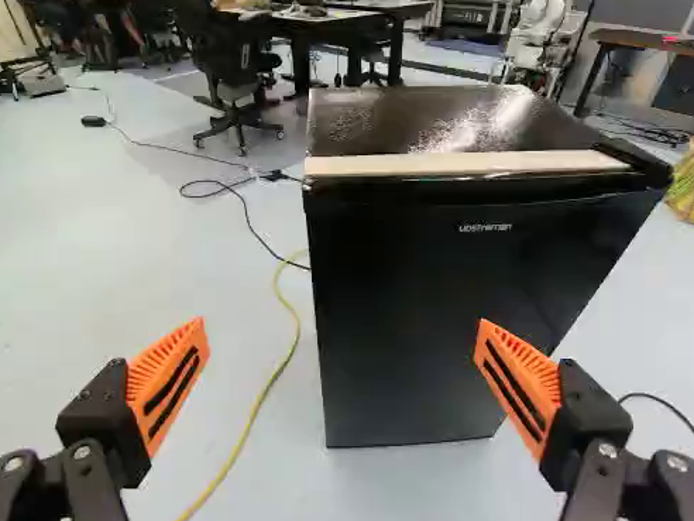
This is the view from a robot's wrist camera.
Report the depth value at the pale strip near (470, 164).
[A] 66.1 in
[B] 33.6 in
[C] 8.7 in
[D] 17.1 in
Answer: D
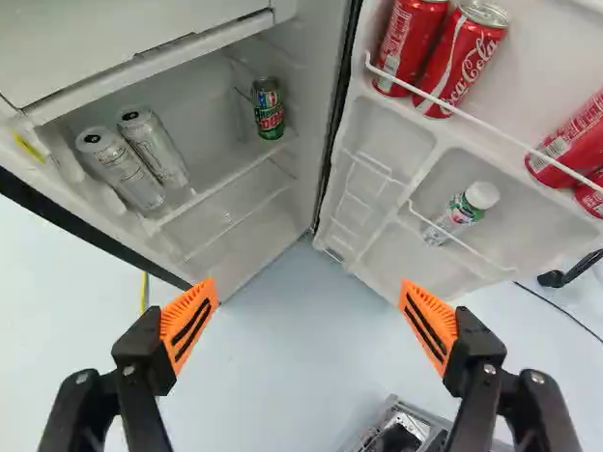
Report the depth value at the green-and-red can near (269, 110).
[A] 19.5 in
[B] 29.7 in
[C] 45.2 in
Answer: A
